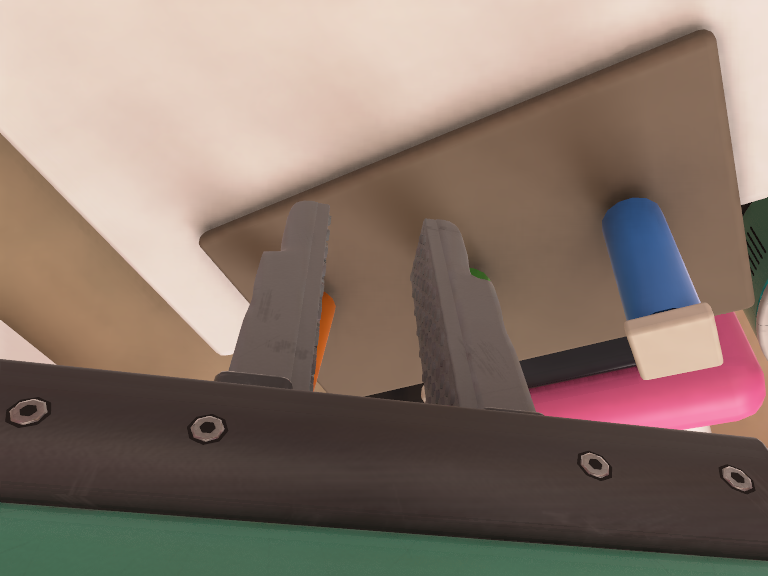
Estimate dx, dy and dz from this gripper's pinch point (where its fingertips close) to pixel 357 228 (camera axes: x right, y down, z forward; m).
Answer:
(-0.011, -0.019, 0.152)

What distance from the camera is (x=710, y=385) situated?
487 millimetres

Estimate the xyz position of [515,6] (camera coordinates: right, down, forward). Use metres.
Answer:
(0.056, -0.120, 0.244)

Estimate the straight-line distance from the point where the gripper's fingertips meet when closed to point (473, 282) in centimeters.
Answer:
4.1

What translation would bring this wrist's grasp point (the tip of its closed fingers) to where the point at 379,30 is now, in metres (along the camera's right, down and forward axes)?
(0.001, -0.102, 0.093)

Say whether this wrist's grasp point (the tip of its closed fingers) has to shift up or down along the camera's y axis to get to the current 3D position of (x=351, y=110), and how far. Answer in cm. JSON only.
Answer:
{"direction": "up", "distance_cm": 7.5}

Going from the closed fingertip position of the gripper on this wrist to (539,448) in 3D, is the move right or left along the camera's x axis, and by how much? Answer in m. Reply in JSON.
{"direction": "right", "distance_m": 0.024}

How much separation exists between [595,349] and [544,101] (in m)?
0.345

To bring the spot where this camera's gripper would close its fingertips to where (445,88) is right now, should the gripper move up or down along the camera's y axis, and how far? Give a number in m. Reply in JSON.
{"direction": "up", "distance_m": 0.081}

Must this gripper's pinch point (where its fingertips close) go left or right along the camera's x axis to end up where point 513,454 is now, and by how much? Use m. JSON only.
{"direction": "right", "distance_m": 0.020}

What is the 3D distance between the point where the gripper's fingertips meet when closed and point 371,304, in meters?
0.191

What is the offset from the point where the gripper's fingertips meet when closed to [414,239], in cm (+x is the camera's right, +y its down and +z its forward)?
(2.0, -1.3, 15.2)

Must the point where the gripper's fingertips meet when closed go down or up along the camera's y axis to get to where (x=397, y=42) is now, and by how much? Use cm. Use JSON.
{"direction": "up", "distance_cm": 9.8}

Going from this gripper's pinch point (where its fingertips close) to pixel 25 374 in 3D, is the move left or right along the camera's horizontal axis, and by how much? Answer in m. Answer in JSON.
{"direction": "left", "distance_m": 0.042}

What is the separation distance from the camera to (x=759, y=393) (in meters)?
0.485

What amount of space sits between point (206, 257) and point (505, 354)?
0.934ft

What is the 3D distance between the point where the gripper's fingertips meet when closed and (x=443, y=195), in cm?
14.0

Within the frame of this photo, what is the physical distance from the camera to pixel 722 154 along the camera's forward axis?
0.862 ft

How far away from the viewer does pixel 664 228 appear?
0.833 ft

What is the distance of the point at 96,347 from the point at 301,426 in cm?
37.9
